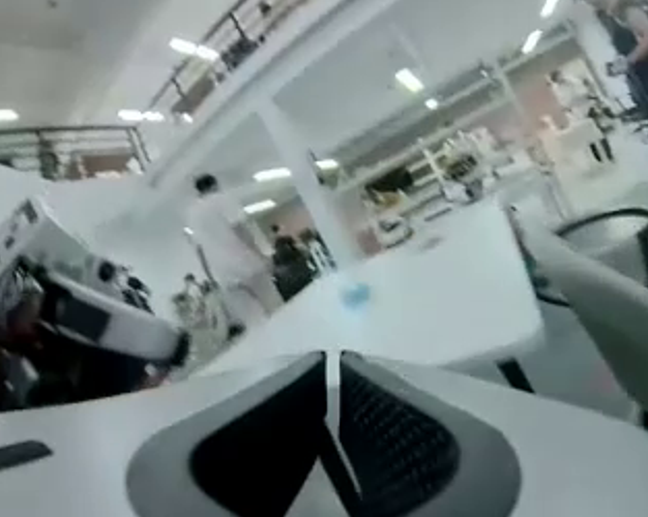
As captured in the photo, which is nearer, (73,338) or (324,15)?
(73,338)

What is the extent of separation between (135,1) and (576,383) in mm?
5975

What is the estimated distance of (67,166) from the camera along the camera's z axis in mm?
3747

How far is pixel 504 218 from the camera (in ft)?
2.141

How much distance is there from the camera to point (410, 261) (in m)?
0.753

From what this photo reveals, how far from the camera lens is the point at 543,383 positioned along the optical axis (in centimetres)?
104.2

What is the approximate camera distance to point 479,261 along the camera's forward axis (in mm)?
505

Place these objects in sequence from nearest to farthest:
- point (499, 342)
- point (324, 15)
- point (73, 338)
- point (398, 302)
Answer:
1. point (73, 338)
2. point (499, 342)
3. point (398, 302)
4. point (324, 15)

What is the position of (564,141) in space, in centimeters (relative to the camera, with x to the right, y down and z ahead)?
(325.0, -146.3, 338.3)

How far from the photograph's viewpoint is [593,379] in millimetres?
891

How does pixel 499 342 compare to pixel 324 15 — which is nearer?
pixel 499 342

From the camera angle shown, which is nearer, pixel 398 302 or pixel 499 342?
pixel 499 342

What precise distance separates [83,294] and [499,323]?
0.357 meters

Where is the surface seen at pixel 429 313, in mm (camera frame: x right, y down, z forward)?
(147, 80, 432)

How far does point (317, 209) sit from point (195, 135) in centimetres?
185.3

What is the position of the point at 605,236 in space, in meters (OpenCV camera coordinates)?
(1.820, -0.070, 1.623)

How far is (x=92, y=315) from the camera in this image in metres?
0.170

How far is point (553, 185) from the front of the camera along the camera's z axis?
2.205 meters

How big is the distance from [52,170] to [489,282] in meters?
5.282

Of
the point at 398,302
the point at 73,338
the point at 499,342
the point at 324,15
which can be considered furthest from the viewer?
the point at 324,15

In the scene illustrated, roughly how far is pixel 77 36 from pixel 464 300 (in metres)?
6.278

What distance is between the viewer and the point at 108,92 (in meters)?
4.693

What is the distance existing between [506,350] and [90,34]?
20.463 ft
